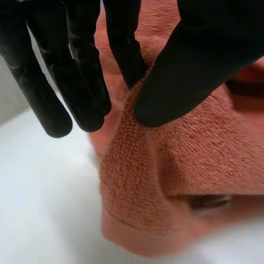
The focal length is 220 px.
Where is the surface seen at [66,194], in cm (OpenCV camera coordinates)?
(-12.2, 11.7, 39.1)

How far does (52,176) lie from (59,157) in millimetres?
52

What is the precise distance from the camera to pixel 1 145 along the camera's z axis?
1.844ft

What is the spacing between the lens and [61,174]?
431 mm

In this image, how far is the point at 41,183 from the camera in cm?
42.2

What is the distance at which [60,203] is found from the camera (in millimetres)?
379

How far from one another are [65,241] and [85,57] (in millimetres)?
295

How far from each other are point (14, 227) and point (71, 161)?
160 millimetres

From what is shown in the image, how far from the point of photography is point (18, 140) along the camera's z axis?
55.3 cm

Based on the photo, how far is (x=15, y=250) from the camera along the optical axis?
32.3 centimetres

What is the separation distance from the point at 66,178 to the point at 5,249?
15.3 centimetres

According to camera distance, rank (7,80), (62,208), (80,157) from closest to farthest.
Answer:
(62,208) → (80,157) → (7,80)

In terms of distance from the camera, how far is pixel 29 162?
475mm

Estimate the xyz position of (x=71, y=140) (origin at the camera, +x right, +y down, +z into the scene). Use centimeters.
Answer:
(-14.6, 2.1, 51.2)

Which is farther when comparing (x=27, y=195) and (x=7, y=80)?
(x=7, y=80)

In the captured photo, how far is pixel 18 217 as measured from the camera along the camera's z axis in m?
0.37

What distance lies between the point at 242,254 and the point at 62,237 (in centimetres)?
24.8

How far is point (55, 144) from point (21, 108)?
0.29 meters

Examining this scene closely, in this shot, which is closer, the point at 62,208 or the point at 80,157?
the point at 62,208

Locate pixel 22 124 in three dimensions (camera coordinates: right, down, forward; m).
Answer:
(-0.327, -0.022, 0.622)

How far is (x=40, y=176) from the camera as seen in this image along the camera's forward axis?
0.44 meters

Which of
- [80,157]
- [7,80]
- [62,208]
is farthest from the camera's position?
[7,80]
